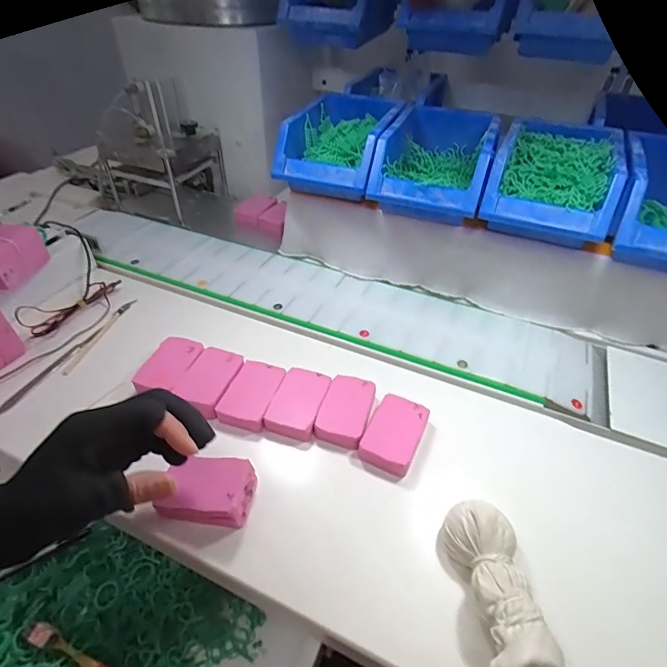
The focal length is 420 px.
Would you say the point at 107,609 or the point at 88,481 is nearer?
the point at 88,481

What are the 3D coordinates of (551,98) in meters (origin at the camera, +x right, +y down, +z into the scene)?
(0.363, -0.392, 0.703)

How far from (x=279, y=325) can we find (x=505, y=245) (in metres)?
0.282

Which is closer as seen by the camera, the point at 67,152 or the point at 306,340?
the point at 306,340

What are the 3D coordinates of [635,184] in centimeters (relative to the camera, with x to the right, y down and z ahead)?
(29.1, -14.3, 40.5)

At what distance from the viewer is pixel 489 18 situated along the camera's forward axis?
51.0 centimetres

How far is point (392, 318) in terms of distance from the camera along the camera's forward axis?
20.02 inches

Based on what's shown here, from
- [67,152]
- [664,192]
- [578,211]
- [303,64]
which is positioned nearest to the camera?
[578,211]

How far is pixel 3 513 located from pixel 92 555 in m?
0.214

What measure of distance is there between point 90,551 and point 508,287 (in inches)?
21.43

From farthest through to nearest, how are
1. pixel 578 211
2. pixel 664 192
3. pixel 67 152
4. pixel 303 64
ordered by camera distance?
pixel 67 152
pixel 303 64
pixel 664 192
pixel 578 211

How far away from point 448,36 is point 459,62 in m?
0.140

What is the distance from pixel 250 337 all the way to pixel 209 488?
0.751 ft

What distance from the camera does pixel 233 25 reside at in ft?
2.253

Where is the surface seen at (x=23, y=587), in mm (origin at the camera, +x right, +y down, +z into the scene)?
(-293, 240, 397)

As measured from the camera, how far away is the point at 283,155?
52.3cm

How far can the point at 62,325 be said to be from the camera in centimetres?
49.8

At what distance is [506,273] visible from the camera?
512mm

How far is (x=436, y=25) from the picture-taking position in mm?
542

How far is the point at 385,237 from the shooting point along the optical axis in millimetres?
541

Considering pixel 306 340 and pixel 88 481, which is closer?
pixel 88 481

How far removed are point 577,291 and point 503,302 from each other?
0.082 meters

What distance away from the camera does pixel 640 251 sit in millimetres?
404
